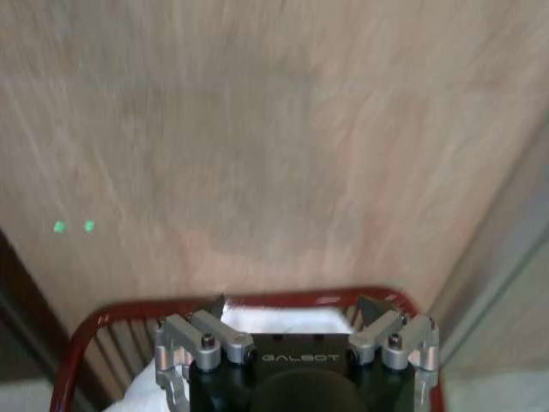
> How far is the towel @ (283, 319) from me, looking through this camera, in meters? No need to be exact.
0.34 m
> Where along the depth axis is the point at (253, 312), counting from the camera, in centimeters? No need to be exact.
34 cm
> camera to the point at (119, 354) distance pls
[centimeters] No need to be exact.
35 cm
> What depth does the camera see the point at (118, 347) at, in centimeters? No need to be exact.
34 cm
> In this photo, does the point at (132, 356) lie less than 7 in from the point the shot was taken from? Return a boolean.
False
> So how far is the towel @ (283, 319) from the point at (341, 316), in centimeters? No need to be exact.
8 cm
